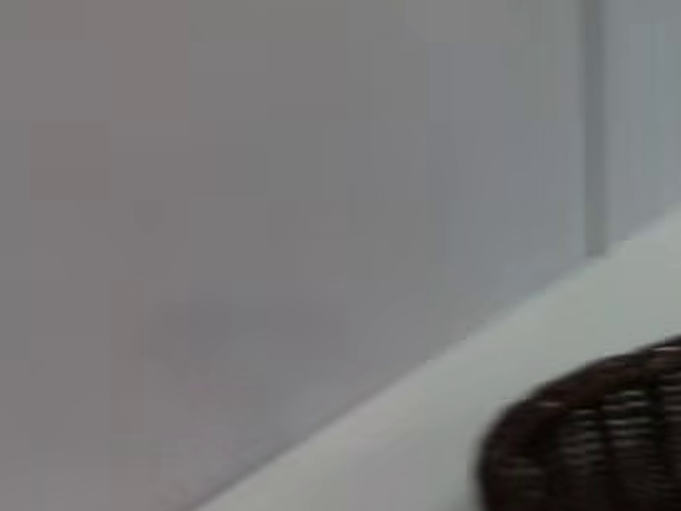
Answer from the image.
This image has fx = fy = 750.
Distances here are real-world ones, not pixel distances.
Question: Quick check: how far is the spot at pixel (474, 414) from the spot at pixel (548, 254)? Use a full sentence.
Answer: Going straight from the spot at pixel (474, 414) to the spot at pixel (548, 254) covers 17.0 centimeters.

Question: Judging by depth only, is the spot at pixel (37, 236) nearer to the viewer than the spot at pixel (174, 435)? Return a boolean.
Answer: True

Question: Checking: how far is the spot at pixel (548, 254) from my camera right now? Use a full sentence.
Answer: The depth of the spot at pixel (548, 254) is 62.7 centimeters.

